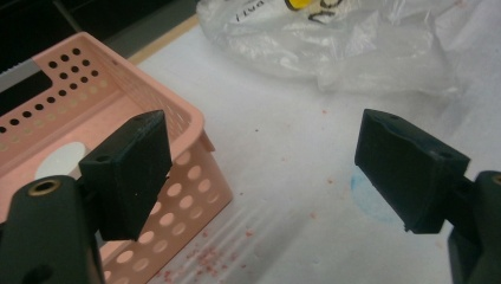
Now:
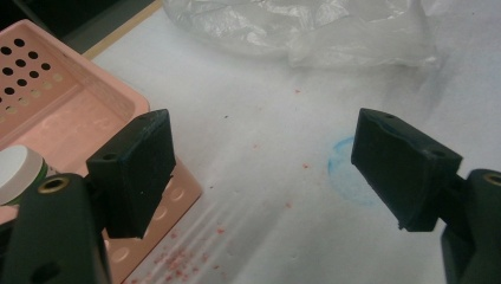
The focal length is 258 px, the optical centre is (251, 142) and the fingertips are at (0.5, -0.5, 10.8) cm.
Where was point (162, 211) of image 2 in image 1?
[198, 211]
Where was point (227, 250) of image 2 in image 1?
[254, 251]
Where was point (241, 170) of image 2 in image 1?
[269, 181]
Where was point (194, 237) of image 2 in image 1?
[224, 237]
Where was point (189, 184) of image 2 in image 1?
[222, 189]
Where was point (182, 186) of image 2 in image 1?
[217, 190]
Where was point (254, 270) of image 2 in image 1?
[279, 271]
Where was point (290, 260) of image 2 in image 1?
[313, 266]
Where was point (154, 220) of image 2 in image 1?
[190, 219]
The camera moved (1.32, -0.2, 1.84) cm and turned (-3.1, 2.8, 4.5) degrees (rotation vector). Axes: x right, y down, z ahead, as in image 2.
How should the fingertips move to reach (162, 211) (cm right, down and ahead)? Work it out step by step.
In image 1: (198, 211)
Lens distortion: small
Corrected for the turn = (198, 211) rotated by (3.1, -2.8, -4.5) degrees = (191, 201)
Shift in x = 191 - 162 = 29 px
Pixels from centre = 191 - 251 = -60 px
Depth = (focal length · move right - pixels from centre · move ahead) / shift = (258 · 1.32 - (-60) · 1.84) / 29 = (340.56 - (-110.4)) / 29 = 450.96 / 29 = 15.6 cm
Right of the camera = (x - centre x) · depth / focal length = (162 - 251) · 15.6 / 258 = -5.4 cm
Down from the camera = (y - centre y) · depth / focal length = (211 - 142) · 15.6 / 258 = 4.2 cm
Offset = (right, down, depth) - fingertips = (-5.4, 4.2, 15.6) - (0.5, -0.5, 10.8) = (-5.9, 4.7, 4.8) cm
Between the fingers? no
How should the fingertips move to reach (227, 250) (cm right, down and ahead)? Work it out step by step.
In image 1: (254, 251)
Lens distortion: small
Corrected for the turn = (254, 251) rotated by (3.1, -2.8, -4.5) degrees = (249, 235)
Shift in x = 249 - 227 = 22 px
Pixels from centre = 249 - 251 = -2 px
Depth = (focal length · move right - pixels from centre · move ahead) / shift = (258 · 1.32 - (-2) · 1.84) / 22 = (340.56 - (-3.68)) / 22 = 344.24 / 22 = 15.6 cm
Right of the camera = (x - centre x) · depth / focal length = (227 - 251) · 15.6 / 258 = -1.5 cm
Down from the camera = (y - centre y) · depth / focal length = (250 - 142) · 15.6 / 258 = 6.5 cm
Offset = (right, down, depth) - fingertips = (-1.5, 6.5, 15.6) - (0.5, -0.5, 10.8) = (-2.0, 7.0, 4.8) cm
Between the fingers? no
